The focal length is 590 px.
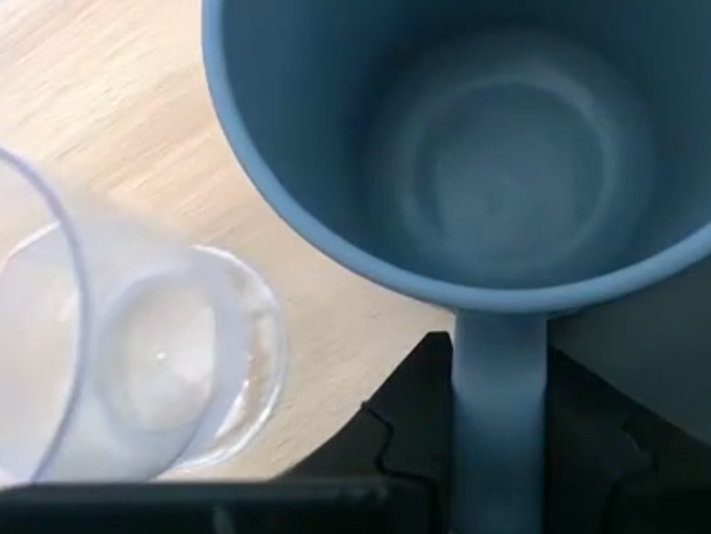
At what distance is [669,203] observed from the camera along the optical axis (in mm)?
108

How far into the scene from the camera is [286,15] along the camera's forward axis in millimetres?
98

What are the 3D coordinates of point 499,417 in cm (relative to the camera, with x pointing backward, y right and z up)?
(-8.2, 2.0, -2.1)

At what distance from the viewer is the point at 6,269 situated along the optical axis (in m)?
0.193

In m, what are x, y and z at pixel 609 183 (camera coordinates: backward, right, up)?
(-0.130, 0.059, 0.019)

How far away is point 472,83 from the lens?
0.463 ft

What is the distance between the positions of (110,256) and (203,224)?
30 mm

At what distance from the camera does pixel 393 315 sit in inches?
6.09

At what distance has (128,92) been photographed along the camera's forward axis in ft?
0.631

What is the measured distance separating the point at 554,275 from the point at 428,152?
0.140ft

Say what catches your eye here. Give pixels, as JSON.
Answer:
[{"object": "glass cup", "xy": [77, 344]}]

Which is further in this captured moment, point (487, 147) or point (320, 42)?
point (487, 147)

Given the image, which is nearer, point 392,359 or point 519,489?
point 519,489

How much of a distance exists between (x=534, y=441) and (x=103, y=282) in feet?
0.463

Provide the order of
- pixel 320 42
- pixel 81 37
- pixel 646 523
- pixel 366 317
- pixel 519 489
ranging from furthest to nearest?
pixel 81 37 > pixel 366 317 > pixel 320 42 > pixel 519 489 > pixel 646 523

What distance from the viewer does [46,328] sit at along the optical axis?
18.3 centimetres

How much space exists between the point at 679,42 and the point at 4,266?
0.194m

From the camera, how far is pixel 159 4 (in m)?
0.194
